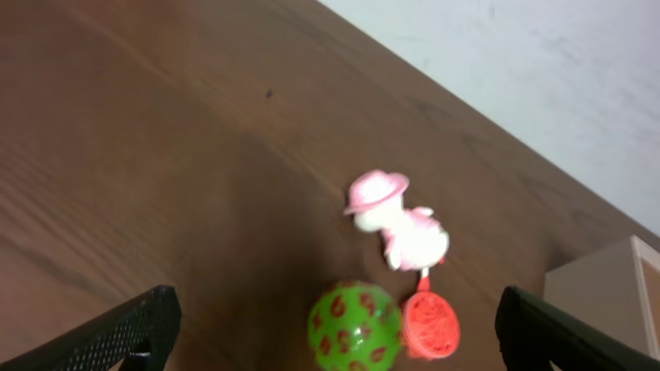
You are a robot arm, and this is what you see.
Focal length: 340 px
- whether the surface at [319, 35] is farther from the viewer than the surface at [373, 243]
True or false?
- True
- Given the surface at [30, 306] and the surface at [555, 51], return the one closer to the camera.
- The closer one is the surface at [30, 306].
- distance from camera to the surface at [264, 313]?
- 9.7 in or so.
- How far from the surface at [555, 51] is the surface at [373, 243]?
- About 16.2 in.
